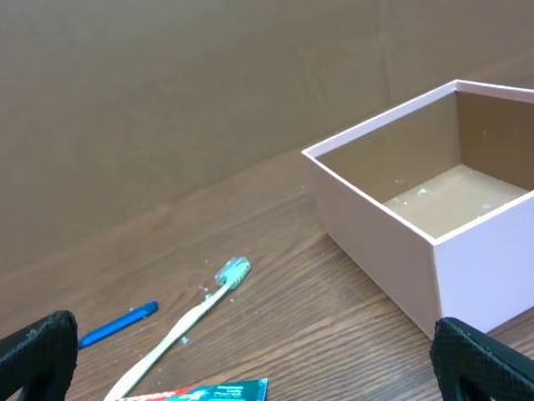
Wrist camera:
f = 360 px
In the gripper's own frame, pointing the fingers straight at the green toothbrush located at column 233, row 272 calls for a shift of 2.8 centimetres left and 16.5 centimetres down.
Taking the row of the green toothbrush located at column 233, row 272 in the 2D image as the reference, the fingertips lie below it.
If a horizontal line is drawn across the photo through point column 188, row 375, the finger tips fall above it.
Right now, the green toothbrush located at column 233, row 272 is 29.4 centimetres from the gripper tips.
